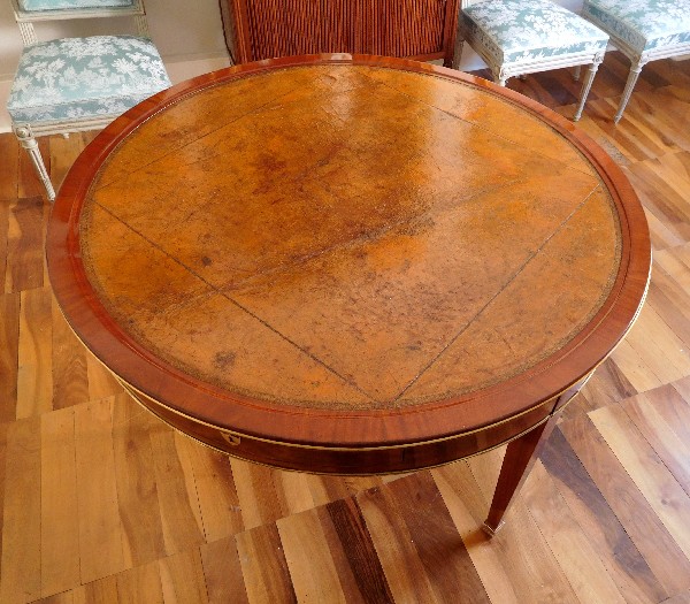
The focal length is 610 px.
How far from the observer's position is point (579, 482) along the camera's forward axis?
133 cm

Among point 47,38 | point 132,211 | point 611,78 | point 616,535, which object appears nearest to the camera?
point 132,211

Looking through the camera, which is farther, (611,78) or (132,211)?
(611,78)

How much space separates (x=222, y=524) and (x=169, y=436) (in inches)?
10.0

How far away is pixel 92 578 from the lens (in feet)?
3.87

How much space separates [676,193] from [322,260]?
1587 millimetres

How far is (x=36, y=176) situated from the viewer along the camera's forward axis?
6.72 feet

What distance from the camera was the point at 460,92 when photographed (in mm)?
1307

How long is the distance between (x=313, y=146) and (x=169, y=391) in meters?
0.59

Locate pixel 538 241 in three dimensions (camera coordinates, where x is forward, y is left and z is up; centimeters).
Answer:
(98, -31, 10)

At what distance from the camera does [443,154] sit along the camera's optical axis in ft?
3.76

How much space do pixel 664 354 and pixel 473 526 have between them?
2.33ft

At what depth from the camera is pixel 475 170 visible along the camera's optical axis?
1.11m

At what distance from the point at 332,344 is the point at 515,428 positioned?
281 millimetres

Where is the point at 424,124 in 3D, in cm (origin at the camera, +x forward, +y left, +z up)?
(122, -16, 35)

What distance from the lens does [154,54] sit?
182cm

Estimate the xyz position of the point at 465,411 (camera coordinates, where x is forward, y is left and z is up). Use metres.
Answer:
(0.76, -0.15, -0.14)

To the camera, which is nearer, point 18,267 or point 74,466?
point 74,466

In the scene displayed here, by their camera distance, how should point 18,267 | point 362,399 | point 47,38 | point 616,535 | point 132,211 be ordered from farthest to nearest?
point 47,38 > point 18,267 > point 616,535 > point 132,211 > point 362,399

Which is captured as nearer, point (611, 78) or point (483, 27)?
point (483, 27)

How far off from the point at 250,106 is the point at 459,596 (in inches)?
41.5

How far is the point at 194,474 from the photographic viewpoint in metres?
1.34

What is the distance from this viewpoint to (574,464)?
4.47 feet
